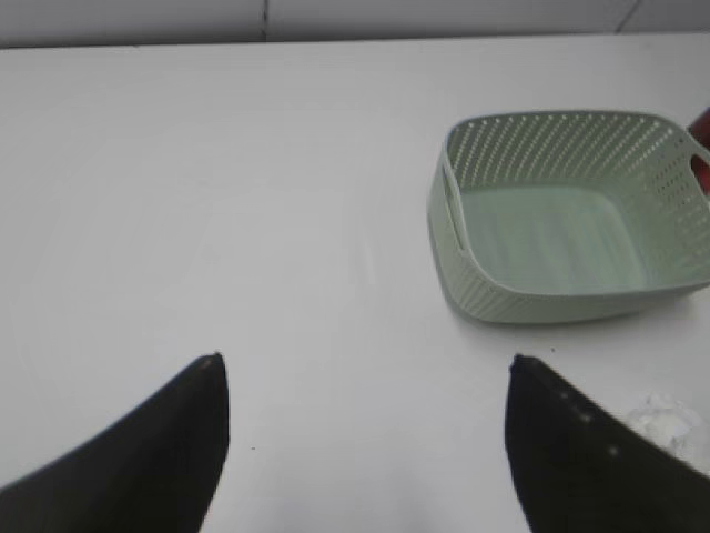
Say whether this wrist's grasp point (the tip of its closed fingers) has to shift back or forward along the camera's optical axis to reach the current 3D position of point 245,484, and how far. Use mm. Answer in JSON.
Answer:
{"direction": "forward", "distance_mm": 227}

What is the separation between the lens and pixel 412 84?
21.29 inches

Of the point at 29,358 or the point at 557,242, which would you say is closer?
the point at 29,358

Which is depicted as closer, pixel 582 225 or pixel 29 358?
pixel 29 358

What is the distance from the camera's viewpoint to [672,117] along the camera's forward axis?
0.586 metres

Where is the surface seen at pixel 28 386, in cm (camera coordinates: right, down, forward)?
(-21.2, 8.7, 35.4)

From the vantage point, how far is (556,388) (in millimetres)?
100

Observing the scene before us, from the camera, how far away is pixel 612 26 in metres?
0.637

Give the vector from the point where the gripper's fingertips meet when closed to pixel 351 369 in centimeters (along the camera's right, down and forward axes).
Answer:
(-0.7, 5.3, 27.3)

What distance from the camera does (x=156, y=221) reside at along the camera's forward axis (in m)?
0.423

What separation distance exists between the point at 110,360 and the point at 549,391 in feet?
1.119

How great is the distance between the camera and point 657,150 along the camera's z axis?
0.436m

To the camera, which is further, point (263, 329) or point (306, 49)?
point (306, 49)

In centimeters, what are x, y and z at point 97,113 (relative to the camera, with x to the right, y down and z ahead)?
(-21.9, -11.5, 46.1)

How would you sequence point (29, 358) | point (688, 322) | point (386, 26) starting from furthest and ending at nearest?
point (386, 26) → point (688, 322) → point (29, 358)

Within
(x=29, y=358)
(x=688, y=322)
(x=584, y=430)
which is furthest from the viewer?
(x=688, y=322)

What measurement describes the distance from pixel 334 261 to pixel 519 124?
177 millimetres

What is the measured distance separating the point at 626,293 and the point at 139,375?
1.069 feet

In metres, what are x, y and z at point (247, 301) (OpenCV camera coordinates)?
(-0.082, 0.037, 0.405)

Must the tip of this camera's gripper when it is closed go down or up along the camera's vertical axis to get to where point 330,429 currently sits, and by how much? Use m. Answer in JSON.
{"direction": "down", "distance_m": 0.088}

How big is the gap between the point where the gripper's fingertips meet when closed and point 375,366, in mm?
282

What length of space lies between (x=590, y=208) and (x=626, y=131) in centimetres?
7.6

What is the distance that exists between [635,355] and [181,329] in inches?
13.59

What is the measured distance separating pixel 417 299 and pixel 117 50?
0.351 metres

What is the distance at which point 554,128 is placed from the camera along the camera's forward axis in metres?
0.428

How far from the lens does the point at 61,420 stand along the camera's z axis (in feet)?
1.141

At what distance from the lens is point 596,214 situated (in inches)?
18.99
